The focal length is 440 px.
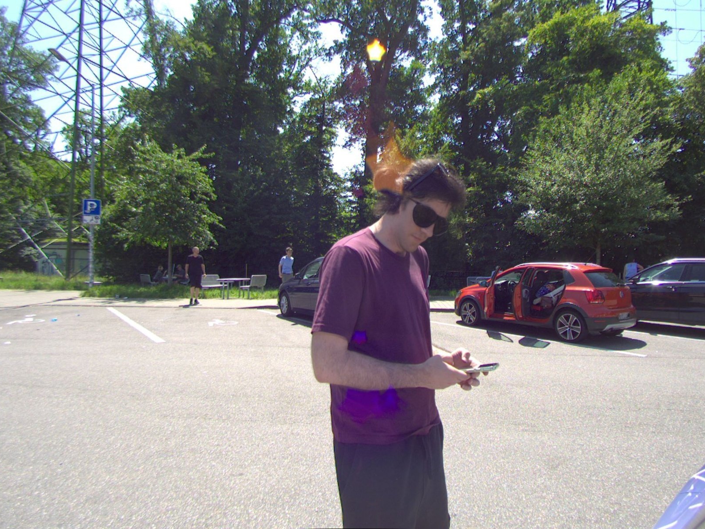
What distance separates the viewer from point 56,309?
1278cm

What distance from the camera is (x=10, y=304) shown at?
1385 centimetres

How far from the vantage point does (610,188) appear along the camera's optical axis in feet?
52.9

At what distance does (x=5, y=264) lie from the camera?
44055 mm

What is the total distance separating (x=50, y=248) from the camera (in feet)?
111

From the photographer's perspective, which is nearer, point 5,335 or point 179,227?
point 5,335

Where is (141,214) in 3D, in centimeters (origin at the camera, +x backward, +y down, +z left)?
(-1795, -199, 865)

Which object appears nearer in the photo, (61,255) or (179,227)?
(179,227)

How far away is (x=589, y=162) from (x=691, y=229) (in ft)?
27.7

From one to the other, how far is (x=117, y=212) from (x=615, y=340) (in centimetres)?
3051

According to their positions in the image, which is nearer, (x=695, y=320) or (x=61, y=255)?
(x=695, y=320)

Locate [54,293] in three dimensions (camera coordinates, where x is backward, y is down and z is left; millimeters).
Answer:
(-17693, 1124, 11956)

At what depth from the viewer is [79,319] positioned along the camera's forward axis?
10.7m

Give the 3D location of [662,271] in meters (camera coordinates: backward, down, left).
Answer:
(-10.62, 0.17, -7.56)

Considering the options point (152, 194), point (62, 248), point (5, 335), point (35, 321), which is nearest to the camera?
point (5, 335)

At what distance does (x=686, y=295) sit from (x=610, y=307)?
255cm

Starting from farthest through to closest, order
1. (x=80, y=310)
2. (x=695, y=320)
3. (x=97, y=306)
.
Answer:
1. (x=97, y=306)
2. (x=80, y=310)
3. (x=695, y=320)

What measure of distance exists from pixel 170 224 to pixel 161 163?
2469mm

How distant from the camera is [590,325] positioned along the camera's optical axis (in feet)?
26.4

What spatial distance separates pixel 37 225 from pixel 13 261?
1032 centimetres

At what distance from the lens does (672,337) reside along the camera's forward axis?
861 cm

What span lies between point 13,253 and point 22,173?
8.20 metres

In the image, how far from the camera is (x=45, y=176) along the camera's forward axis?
58.7m
